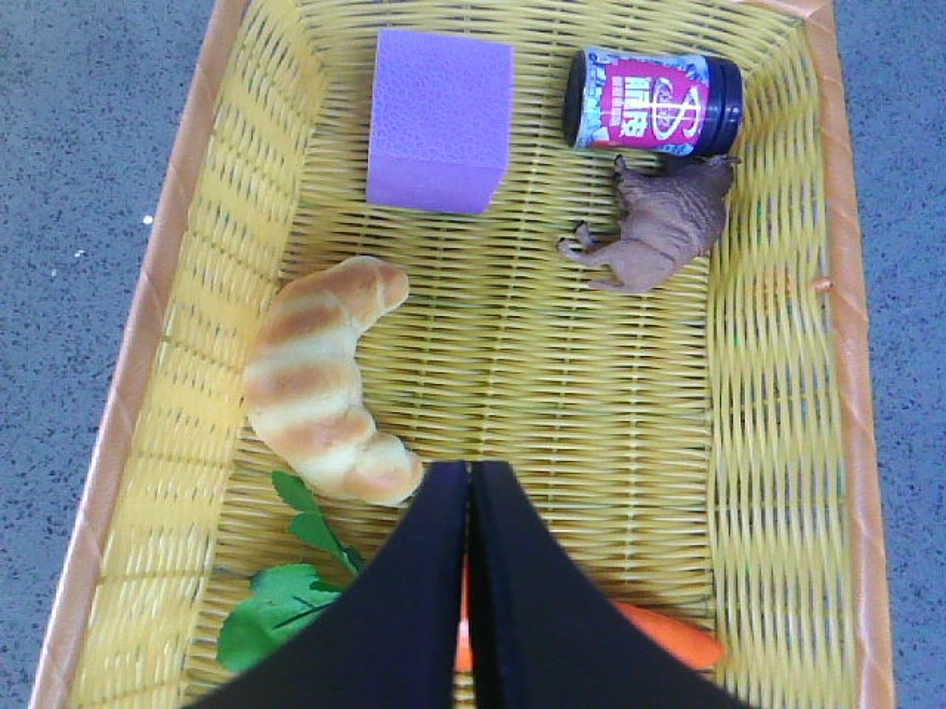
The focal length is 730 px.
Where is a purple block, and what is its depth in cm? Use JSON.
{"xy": [441, 104], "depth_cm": 31.7}
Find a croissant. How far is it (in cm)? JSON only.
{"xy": [306, 412], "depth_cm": 29.6}
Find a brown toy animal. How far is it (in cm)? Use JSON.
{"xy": [671, 210], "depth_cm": 34.8}
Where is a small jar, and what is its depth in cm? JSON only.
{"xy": [668, 104], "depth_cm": 35.0}
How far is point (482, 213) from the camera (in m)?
0.366
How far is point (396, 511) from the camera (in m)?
0.322
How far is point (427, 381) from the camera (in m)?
0.341
